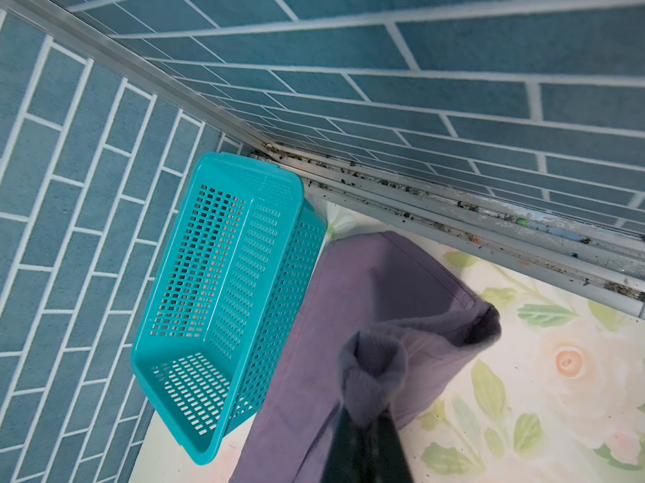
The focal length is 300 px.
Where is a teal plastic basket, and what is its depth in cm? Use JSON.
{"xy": [245, 244], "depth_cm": 56.2}
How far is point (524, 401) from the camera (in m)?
0.30
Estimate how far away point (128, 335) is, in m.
0.56
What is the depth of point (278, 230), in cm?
52.3
